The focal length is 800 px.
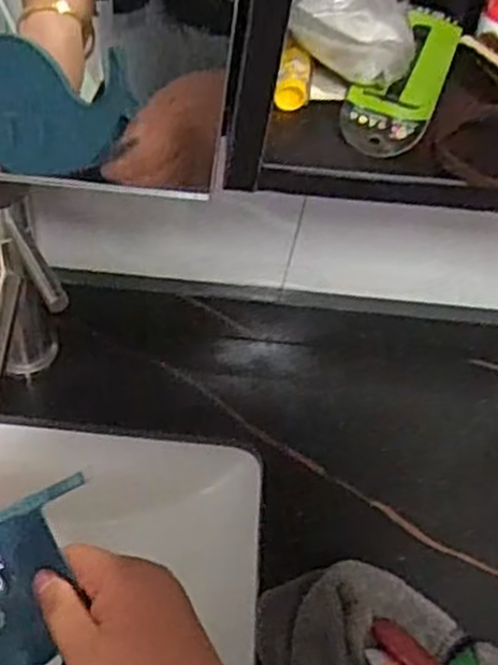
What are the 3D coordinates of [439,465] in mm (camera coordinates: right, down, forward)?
(146, 106, 642)

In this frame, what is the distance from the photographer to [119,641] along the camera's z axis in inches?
13.53

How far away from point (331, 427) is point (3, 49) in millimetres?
376

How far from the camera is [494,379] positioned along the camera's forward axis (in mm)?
657

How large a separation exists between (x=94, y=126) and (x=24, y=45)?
0.070 metres

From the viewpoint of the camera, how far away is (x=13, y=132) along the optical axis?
1.791ft

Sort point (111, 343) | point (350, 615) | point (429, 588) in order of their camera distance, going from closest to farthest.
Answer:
point (350, 615), point (429, 588), point (111, 343)

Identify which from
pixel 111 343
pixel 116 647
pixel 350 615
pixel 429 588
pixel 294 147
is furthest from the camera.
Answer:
pixel 111 343

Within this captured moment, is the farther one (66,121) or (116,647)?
(66,121)

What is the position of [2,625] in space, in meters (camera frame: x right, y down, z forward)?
(-0.128, 0.153, 0.388)

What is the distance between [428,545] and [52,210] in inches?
14.22

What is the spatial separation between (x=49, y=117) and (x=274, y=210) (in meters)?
0.163

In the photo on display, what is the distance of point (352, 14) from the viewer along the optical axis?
0.362m

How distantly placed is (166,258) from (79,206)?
0.073m

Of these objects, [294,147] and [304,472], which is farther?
[304,472]

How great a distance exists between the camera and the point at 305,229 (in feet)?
1.919

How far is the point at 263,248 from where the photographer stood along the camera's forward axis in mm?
597

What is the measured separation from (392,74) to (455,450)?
13.61 inches

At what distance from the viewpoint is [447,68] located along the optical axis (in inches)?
16.08

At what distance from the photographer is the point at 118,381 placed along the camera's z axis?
64.6 cm

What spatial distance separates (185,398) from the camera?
0.634m

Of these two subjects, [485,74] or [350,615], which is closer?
[485,74]

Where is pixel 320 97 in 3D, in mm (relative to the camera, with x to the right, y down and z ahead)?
(30, -106, 394)
